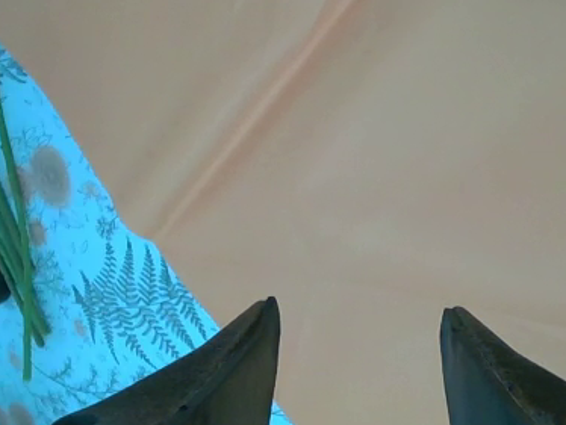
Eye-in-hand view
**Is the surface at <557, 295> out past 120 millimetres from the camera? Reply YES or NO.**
YES

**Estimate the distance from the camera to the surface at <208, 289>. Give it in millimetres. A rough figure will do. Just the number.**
395

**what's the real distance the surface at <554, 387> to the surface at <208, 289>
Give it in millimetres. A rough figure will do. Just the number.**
323

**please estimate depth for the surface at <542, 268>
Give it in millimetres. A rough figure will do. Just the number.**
262

